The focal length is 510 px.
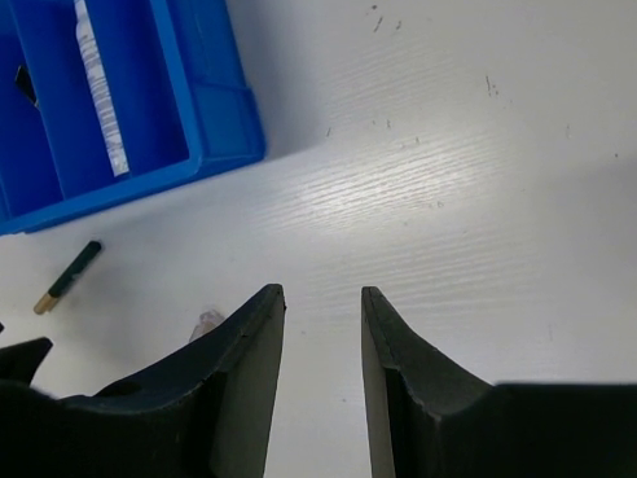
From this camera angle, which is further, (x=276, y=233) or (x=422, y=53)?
(x=276, y=233)

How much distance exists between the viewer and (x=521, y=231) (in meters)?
0.317

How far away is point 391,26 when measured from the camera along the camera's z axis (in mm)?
332

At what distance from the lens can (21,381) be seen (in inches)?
17.94

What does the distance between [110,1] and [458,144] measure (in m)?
0.289

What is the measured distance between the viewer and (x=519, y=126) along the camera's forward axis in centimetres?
30.6

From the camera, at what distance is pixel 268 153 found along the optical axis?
39.7 cm

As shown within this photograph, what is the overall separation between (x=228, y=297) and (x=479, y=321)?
21.3 cm

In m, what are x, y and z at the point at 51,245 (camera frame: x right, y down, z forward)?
(-0.284, 0.007, 0.550)

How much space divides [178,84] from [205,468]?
0.298m

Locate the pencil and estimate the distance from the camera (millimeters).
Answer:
[67,276], 530 millimeters

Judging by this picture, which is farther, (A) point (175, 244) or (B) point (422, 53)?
(A) point (175, 244)

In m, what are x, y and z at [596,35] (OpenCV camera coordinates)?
(0.158, -0.116, 0.277)

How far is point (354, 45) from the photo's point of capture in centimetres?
34.7

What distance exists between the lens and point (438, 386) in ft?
0.251

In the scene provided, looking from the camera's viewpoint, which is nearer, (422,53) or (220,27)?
(422,53)

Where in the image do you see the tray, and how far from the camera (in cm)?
(206,66), 34.8 cm

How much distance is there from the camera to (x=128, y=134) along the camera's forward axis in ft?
1.301

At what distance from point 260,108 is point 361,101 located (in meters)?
0.085
